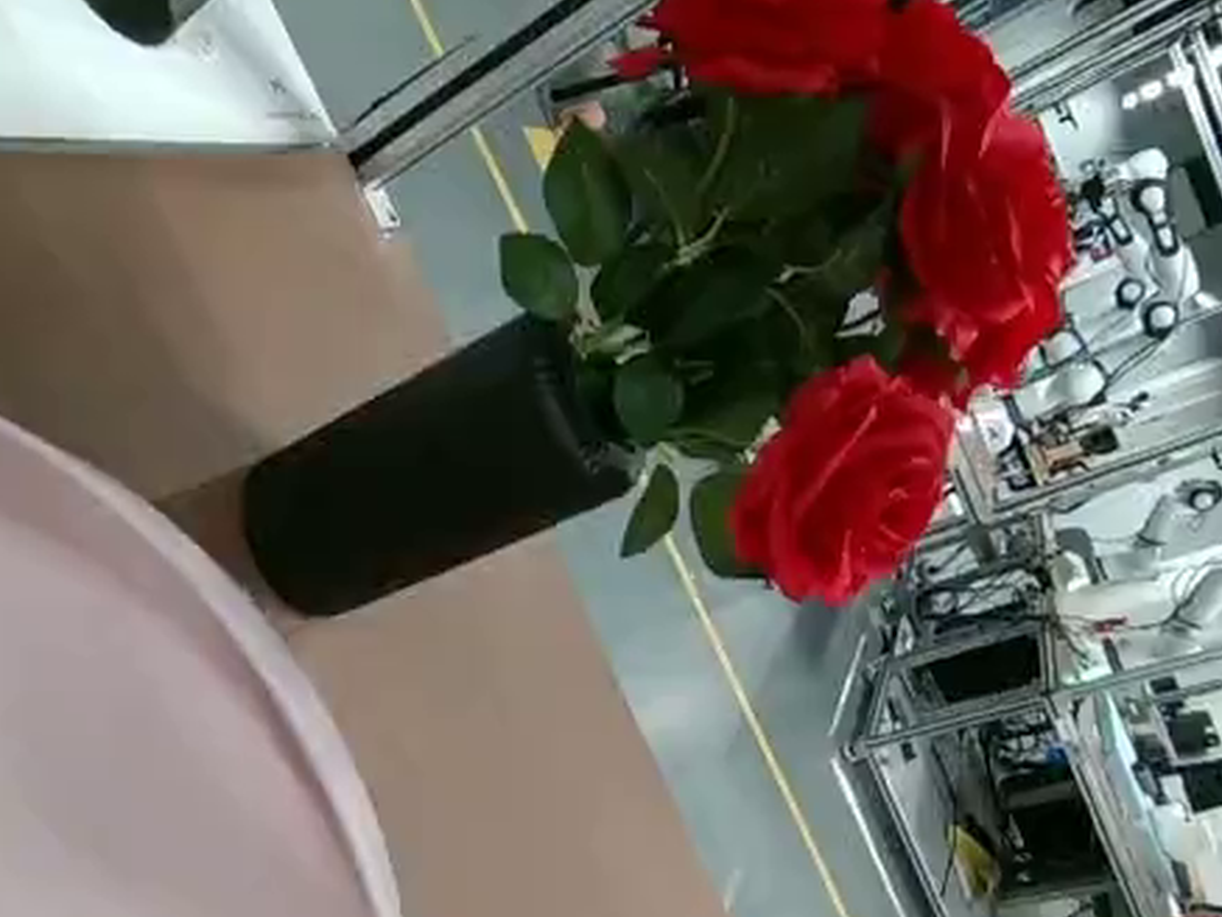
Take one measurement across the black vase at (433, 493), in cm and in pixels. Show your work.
Physical span ~ 9.1 cm
Endpoints: (379, 395), (469, 559)
Span in the image = sqrt((469 - 379)**2 + (559 - 395)**2) = 187 px
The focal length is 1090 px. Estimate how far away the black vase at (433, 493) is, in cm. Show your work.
Depth = focal length * physical span / span in the image = 1090 * 9.1 / 187 = 53.0 cm
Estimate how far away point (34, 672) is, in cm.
17.6
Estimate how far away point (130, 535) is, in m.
0.151
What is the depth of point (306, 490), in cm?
54.1
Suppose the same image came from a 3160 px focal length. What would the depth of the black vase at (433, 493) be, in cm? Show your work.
Depth = focal length * physical span / span in the image = 3160 * 9.1 / 187 = 153.8 cm
